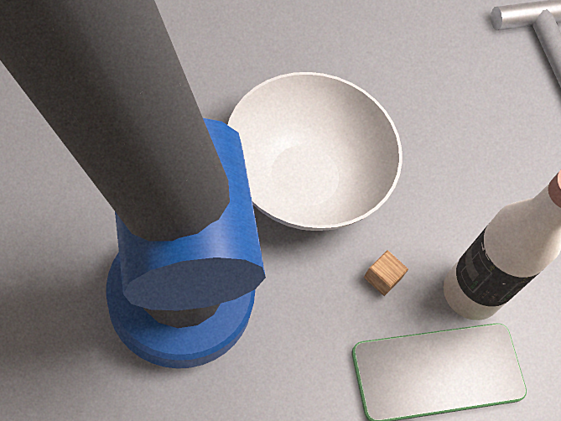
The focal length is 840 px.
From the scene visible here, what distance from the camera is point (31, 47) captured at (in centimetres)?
35.3

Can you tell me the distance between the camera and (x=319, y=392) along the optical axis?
760 mm

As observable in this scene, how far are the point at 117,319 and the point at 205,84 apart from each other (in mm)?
287

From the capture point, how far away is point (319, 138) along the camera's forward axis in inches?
34.27

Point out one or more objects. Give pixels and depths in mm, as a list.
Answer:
- block (386, 272): 791 mm
- bottle (516, 246): 679 mm
- phone (438, 372): 774 mm

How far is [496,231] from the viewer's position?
694 mm

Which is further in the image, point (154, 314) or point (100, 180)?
point (154, 314)

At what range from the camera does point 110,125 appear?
1.369 feet

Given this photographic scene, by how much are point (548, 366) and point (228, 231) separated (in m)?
0.394

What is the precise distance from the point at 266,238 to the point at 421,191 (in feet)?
0.567

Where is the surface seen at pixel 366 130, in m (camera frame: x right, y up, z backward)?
(0.087, 0.082, -0.851)

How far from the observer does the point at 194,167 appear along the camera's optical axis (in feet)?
1.637

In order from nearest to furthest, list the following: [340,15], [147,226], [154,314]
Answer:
[147,226], [154,314], [340,15]

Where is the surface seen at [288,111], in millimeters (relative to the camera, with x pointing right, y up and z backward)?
(8, 102, -859)

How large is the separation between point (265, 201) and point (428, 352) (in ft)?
0.695

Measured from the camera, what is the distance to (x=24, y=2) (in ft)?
1.069

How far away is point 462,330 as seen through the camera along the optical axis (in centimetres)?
79.6
